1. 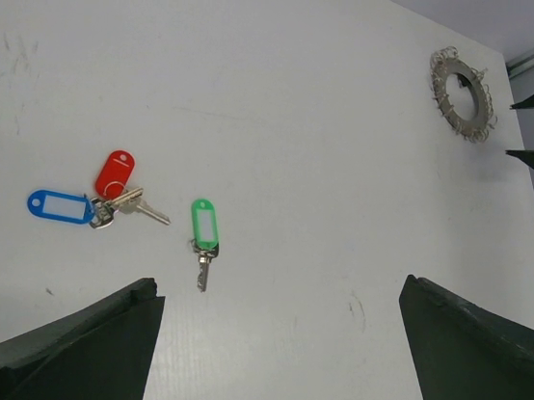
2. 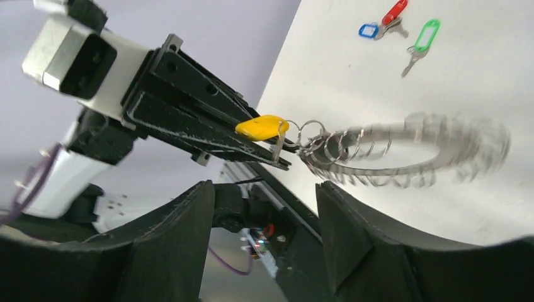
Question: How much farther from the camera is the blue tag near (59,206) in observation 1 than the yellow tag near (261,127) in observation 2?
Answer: 0.127 meters

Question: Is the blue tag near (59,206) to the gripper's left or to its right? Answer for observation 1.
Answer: Left

